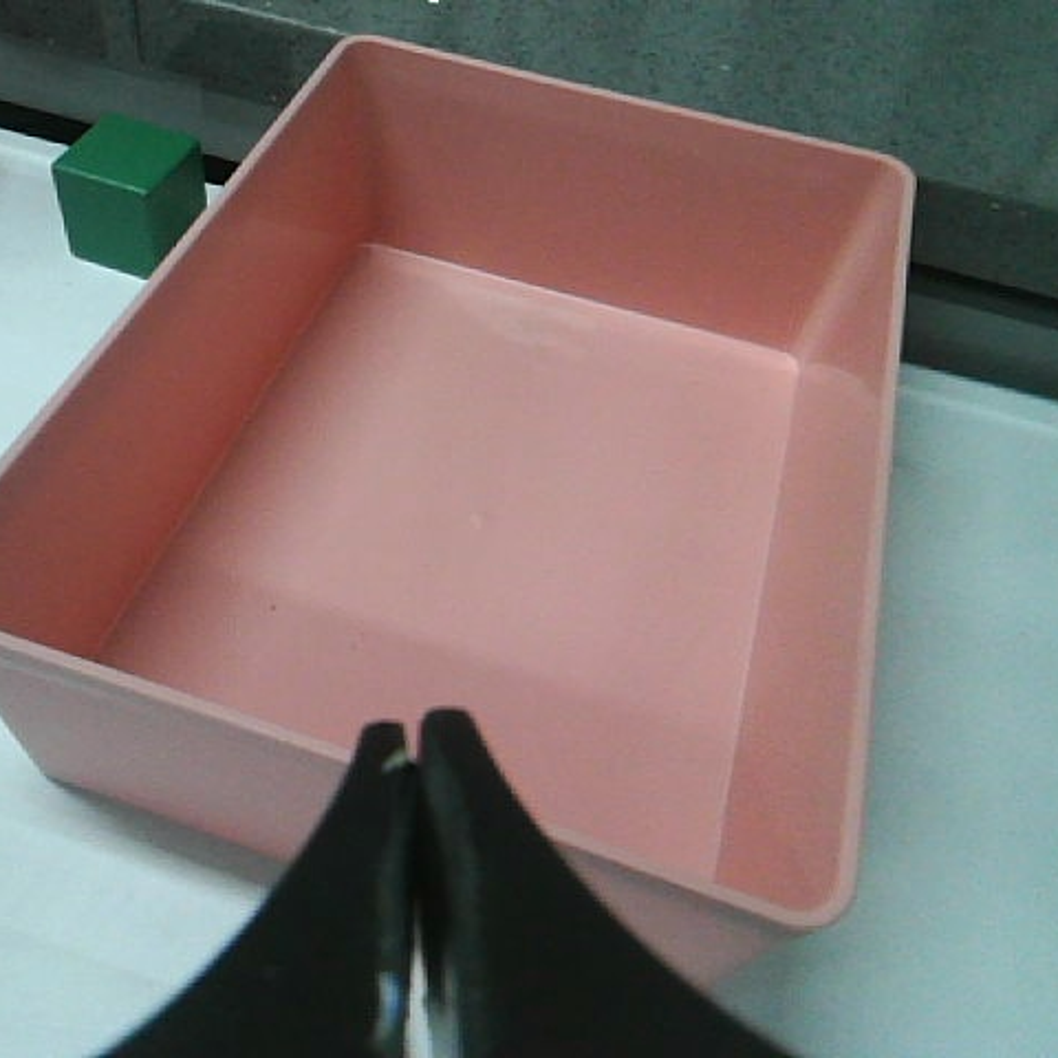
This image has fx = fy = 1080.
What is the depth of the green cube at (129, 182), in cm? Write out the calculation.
True span: about 6.6 cm
Opposite edges: (105, 263), (147, 123)
Span in the image = sqrt((147 - 105)^2 + (263 - 123)^2) = 146 px
Depth = focal length * true span / span in the image = 1080 * 6.6 / 146 = 48.8 cm
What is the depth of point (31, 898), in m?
0.328
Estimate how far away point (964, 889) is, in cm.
35.2
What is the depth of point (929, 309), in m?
0.496
